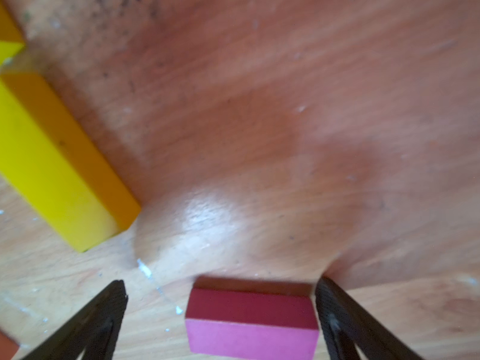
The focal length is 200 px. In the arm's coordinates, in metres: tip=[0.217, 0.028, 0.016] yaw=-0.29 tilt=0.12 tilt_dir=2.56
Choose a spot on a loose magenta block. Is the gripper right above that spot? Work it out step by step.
Loose magenta block: at (251, 324)
Where the gripper would land: (224, 277)
Gap right in the picture ≈ 0.014 m
Gap up in the picture ≈ -0.012 m
Picture right, in the arm's axes = (cos(yaw), sin(yaw)) = (cos(-0.29), sin(-0.29)) = (0.958, -0.286)
Picture up, in the arm's axes = (-sin(yaw), cos(yaw)) = (0.286, 0.958)
Move = gap right × picture right + gap up × picture up = 0.014 × (0.958, -0.286) + (-0.012) × (0.286, 0.958) = (0.010, -0.015) m
New position = tip + move = (0.217, 0.028) + (0.010, -0.015) = (0.227, 0.013) m
Distance to move = √(0.010² + (-0.015)²) = 0.018 m
Lined up (within 0.02 m)? 0.018 < 0.02, so yes
